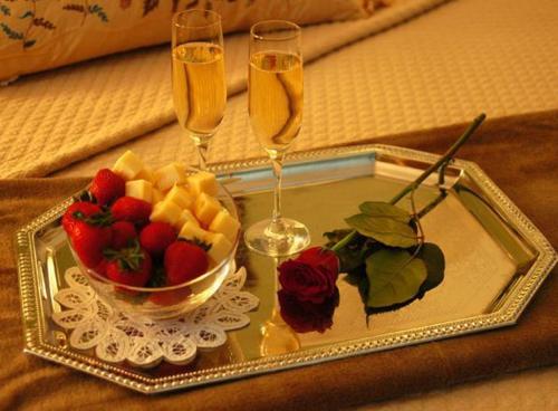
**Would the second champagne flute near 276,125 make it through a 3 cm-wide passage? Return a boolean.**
False

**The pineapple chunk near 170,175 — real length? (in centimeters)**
3.0 cm.

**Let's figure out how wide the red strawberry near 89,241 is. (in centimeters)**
3.2 cm.

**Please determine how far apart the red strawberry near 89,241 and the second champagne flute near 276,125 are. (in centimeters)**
22.8 cm.

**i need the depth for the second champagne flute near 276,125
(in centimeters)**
124.4 cm.

